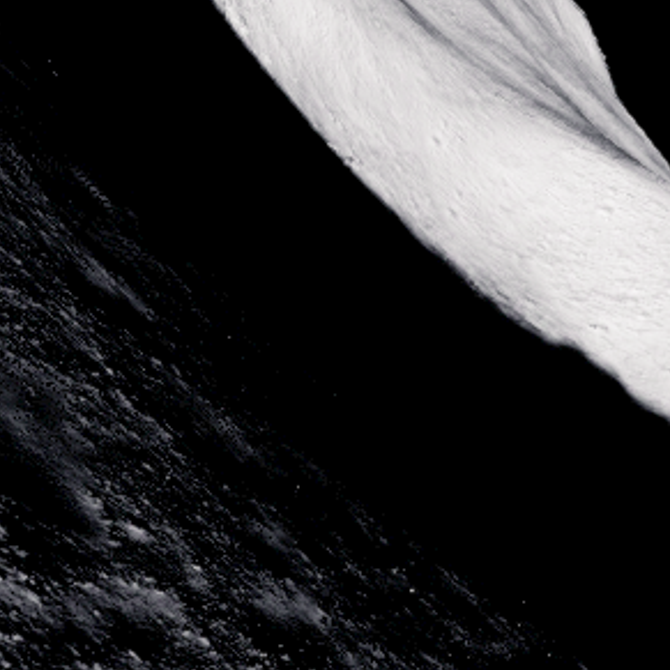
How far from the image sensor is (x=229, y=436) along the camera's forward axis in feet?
27.8

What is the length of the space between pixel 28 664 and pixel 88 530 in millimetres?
1294

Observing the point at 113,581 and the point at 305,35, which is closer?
the point at 113,581

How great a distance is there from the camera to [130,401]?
751 cm

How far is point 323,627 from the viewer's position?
22.7 feet

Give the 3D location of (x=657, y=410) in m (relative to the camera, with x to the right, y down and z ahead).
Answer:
(30.63, 7.01, 65.87)

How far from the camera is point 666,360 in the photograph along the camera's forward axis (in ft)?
235

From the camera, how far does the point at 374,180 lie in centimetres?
6915

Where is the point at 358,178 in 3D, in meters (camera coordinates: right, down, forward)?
(2.60, -12.67, 67.32)

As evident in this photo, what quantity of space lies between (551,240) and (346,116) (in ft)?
81.0

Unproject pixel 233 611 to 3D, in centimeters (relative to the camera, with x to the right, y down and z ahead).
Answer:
(-84, 235, 616)

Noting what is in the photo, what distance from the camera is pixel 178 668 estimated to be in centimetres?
528

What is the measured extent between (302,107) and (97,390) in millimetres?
61359

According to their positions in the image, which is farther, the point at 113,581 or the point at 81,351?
the point at 81,351

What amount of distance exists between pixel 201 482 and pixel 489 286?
65.7 meters

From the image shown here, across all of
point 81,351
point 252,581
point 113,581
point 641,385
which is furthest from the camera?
point 641,385

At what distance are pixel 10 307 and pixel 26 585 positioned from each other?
297cm

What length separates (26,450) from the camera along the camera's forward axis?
594 centimetres

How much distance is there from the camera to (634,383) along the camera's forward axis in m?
68.8

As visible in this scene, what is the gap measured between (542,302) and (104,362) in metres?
69.5

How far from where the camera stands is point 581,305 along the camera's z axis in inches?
2955

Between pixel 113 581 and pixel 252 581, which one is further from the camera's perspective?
pixel 252 581

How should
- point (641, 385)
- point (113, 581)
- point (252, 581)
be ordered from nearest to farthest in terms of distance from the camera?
point (113, 581)
point (252, 581)
point (641, 385)
